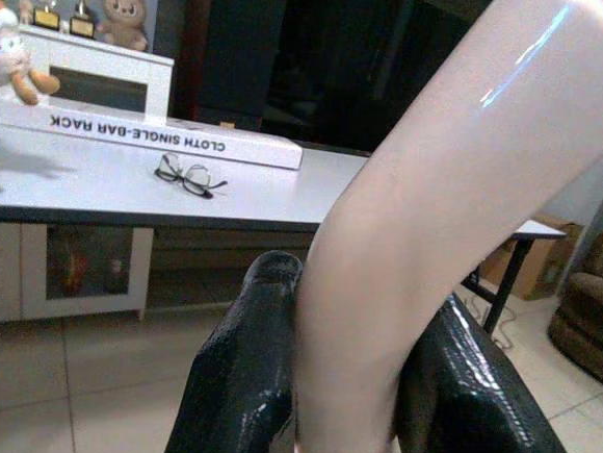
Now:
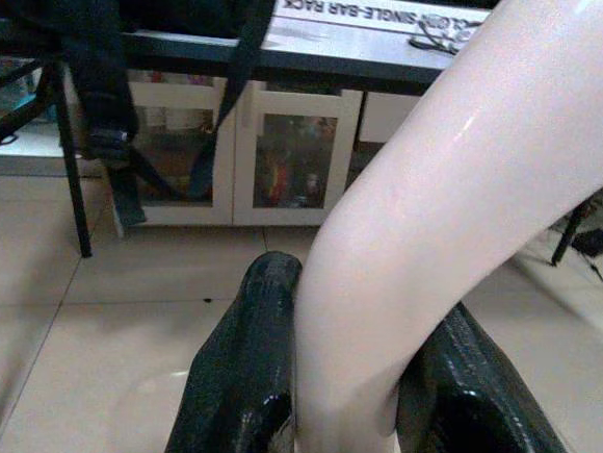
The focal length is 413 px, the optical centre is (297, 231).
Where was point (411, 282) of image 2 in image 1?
moved
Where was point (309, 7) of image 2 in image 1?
[77, 126]
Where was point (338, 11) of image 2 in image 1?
[106, 131]
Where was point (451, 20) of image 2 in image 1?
[211, 143]
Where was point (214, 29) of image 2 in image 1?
out of view
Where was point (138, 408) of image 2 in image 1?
out of view
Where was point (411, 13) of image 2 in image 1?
[176, 135]
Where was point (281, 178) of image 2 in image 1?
[79, 266]
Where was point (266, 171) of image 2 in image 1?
[61, 261]
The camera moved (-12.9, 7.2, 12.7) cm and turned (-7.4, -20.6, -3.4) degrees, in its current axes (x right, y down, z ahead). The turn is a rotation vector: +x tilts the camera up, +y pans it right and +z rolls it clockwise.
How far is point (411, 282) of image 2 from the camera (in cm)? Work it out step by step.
In image 1: it moved, so can't triangulate
Estimated depth ≈ 6.0 cm
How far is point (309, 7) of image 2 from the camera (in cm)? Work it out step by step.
In image 1: (77, 126)
Lens distortion: small
With the camera's turn undone = (77, 126) rotated by (7.4, 20.6, 3.4) degrees = (245, 74)
Shift in y = 74 - 7 = 67 px
Pixels from centre = 74 - 231 = -157 px
Depth = (focal length * move down - pixels from centre * move ahead) / shift = (413 * 7.2 - (-157) * 12.7) / 67 = (2973.6 - (-1993.9)) / 67 = 4967.5 / 67 = 74.1 cm
